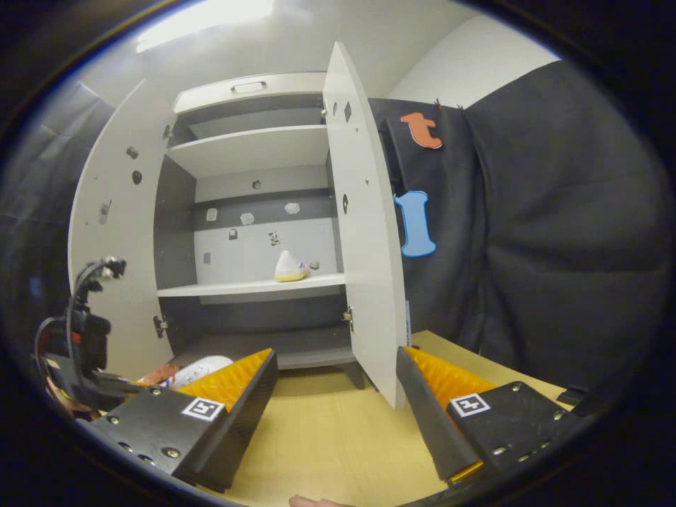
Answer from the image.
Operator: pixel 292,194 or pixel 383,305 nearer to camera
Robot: pixel 383,305
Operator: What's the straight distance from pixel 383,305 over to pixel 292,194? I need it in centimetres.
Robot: 64
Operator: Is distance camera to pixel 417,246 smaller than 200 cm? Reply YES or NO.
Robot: YES
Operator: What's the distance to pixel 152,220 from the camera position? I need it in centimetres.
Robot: 42
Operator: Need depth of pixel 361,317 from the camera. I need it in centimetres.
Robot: 36
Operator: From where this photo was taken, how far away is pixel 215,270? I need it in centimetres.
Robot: 71
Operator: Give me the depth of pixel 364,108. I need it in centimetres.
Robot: 24
